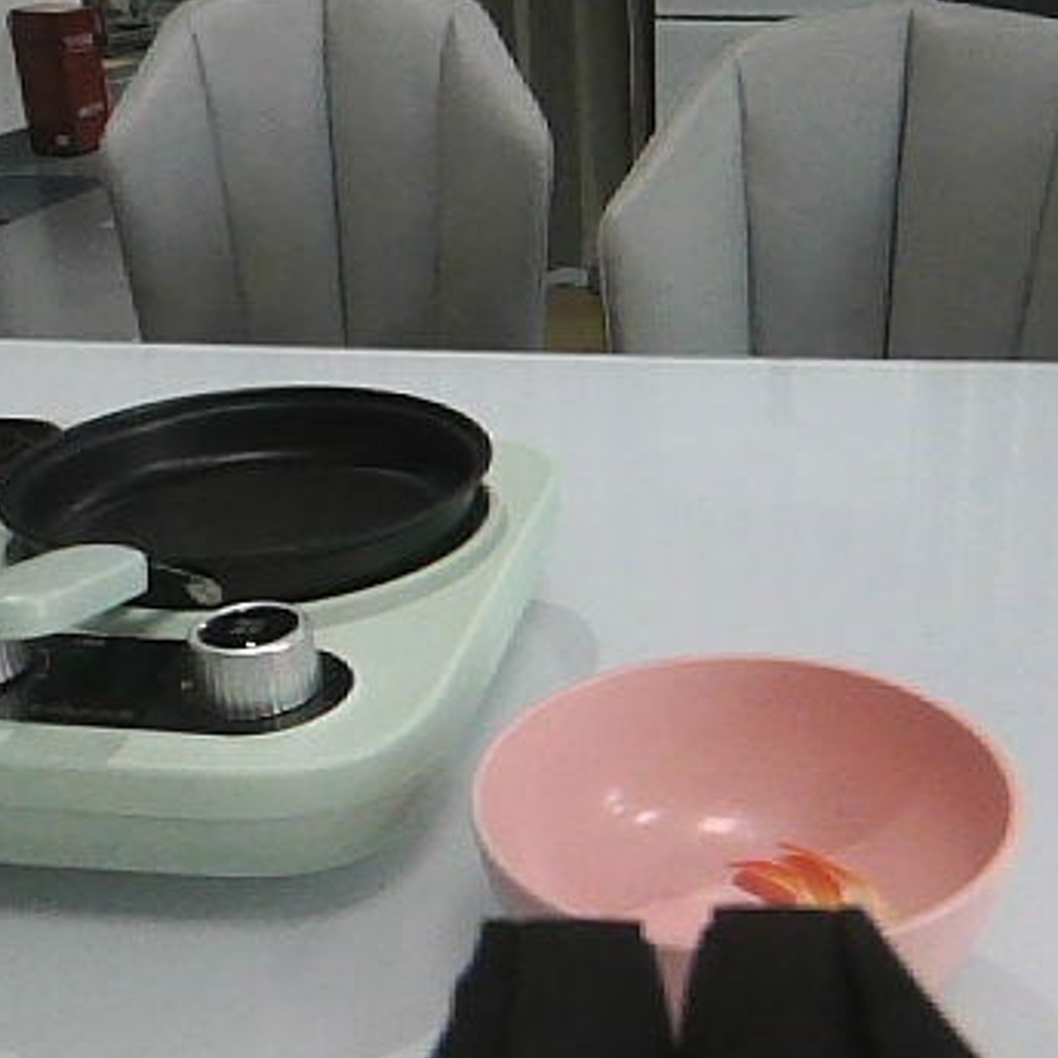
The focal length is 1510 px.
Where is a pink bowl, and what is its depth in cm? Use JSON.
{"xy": [625, 795], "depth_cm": 41.6}
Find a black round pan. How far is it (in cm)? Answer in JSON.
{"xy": [275, 493], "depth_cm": 55.6}
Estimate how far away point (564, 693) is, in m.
0.404
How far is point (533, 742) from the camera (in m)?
0.392
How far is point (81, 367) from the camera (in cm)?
89.9
